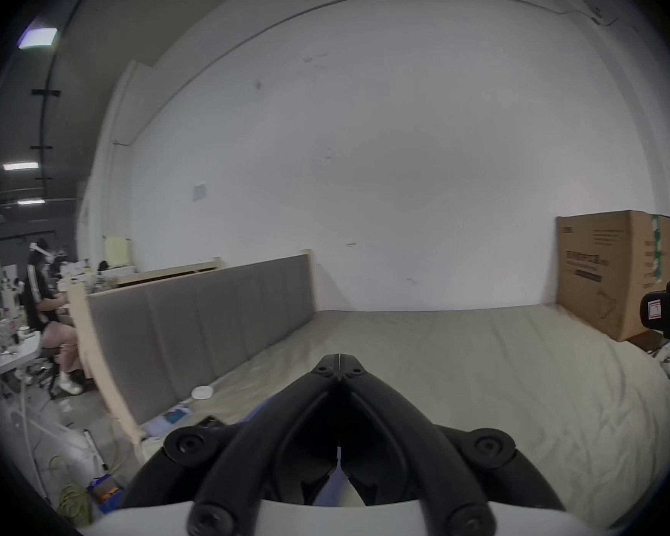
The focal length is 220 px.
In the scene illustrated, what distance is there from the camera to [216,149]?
1.568m

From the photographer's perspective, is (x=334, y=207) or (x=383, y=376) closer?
(x=383, y=376)

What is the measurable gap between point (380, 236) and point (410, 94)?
0.903 metres

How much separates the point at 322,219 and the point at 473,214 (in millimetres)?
871

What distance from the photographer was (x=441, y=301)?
1107mm

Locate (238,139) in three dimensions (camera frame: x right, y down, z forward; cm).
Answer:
(-79.3, -104.3, 146.3)

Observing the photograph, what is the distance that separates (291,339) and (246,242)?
0.921 metres

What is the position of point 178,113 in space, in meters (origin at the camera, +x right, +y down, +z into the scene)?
(-1.958, -1.892, 1.777)

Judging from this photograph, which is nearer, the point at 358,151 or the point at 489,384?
the point at 489,384

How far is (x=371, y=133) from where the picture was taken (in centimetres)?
110.7

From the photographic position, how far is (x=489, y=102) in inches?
31.24

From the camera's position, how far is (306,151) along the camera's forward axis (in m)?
1.274

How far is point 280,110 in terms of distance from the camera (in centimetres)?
129.9

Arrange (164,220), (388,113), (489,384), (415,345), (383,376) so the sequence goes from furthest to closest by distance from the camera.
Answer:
(164,220)
(388,113)
(415,345)
(383,376)
(489,384)

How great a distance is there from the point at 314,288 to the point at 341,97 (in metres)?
1.265

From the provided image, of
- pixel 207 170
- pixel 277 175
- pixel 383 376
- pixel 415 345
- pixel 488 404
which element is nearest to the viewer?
pixel 488 404

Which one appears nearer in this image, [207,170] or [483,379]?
[483,379]

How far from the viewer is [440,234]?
1.063 metres

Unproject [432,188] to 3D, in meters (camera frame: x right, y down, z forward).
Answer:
(0.523, -0.427, 1.038)

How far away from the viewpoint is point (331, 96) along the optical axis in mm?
1152

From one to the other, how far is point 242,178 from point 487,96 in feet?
5.818

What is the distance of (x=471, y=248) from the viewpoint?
1.007 metres

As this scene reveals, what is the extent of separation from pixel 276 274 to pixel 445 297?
89.8 centimetres
